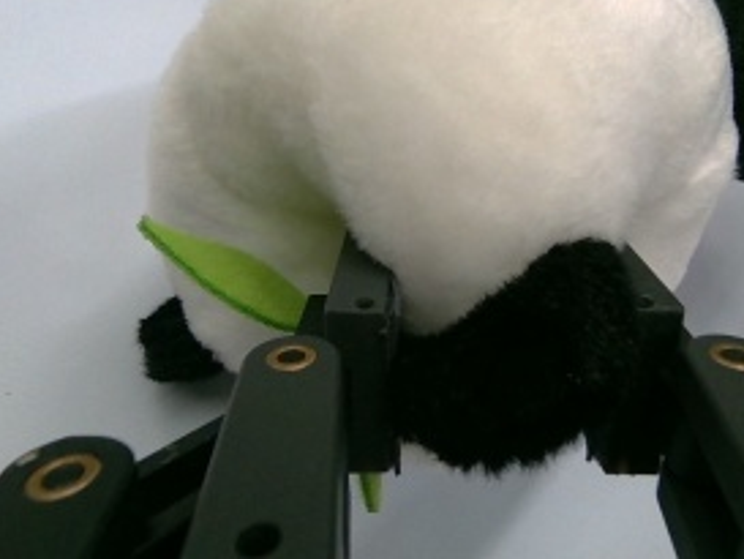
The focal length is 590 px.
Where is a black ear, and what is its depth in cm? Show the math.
Pixel: (502, 383)
Endpoints: (403, 440), (633, 304)
Apparent size = √((633 - 403)² + (440 - 304)²) = 267 px
Real size ≈ 3.7 cm
Depth = focal length × real size / apparent size = 590 × 3.7 / 267 = 8.2 cm
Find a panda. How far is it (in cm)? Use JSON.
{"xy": [483, 85], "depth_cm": 9.5}
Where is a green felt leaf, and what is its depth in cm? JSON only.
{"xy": [235, 276], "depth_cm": 11.0}
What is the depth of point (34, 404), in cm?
13.9
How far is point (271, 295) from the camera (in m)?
0.11
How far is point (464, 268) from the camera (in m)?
0.09
